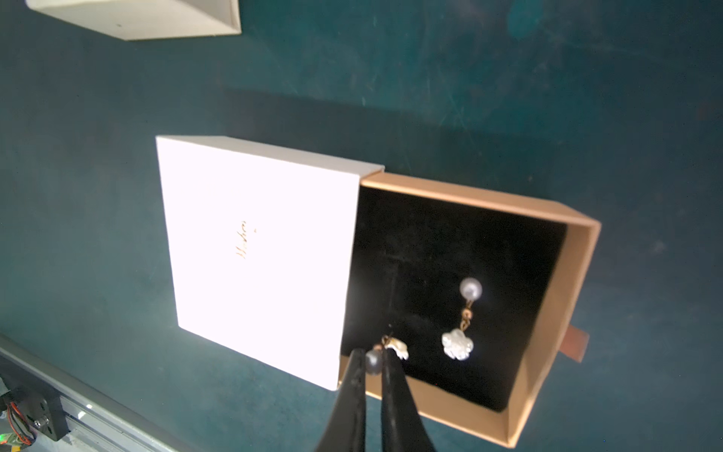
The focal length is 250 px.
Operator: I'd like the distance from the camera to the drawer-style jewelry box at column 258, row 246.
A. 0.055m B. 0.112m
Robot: B.
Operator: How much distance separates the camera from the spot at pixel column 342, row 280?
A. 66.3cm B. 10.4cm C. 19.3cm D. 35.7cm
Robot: B.
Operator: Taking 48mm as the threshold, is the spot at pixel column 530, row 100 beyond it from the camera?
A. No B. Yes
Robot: B.
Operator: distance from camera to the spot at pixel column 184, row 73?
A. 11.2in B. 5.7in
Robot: B.
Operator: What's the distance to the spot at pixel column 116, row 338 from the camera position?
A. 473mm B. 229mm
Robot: B.
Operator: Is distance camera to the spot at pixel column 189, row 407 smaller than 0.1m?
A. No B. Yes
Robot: A.
